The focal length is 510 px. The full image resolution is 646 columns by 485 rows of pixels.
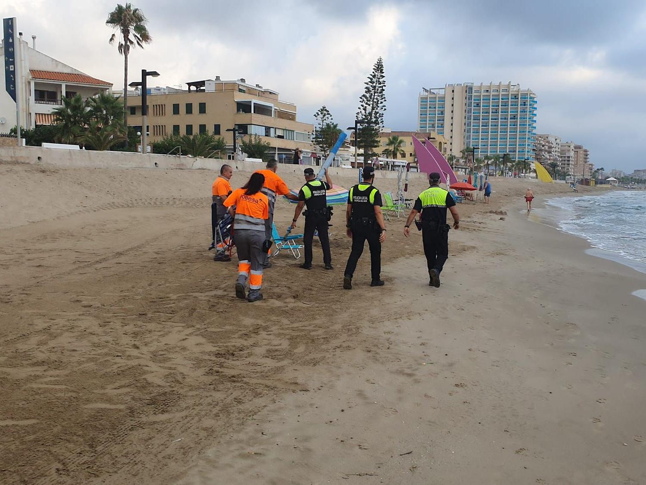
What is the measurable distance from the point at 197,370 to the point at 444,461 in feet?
6.53

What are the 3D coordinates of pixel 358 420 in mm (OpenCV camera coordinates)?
(226, 1119, 3209)

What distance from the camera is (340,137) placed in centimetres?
973

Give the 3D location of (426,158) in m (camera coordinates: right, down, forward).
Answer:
(4.45, -3.60, 21.66)

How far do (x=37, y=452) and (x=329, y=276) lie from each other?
5048 mm

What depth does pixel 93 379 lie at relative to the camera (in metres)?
3.67

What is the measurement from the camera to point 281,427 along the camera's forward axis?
310cm

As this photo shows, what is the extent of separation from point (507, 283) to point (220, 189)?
473 cm

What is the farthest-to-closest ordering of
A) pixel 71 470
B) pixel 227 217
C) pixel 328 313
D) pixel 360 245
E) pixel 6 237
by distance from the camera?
pixel 6 237 > pixel 227 217 > pixel 360 245 > pixel 328 313 > pixel 71 470

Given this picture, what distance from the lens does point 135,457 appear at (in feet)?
8.98

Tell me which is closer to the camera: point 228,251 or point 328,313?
point 328,313

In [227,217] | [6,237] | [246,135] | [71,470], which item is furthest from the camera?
[246,135]

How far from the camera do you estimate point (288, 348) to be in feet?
14.8

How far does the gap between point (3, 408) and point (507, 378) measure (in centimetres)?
341

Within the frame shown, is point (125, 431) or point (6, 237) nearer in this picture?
point (125, 431)

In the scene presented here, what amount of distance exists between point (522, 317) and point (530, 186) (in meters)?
78.0

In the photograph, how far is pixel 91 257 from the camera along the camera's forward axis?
8720 mm

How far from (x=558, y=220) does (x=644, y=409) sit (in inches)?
868

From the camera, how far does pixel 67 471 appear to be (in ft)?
8.56

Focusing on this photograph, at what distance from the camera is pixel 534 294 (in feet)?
22.9

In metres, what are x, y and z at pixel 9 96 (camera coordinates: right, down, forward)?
(-24.58, -11.47, 42.35)

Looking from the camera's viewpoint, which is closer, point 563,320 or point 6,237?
point 563,320

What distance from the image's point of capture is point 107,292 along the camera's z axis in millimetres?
6194
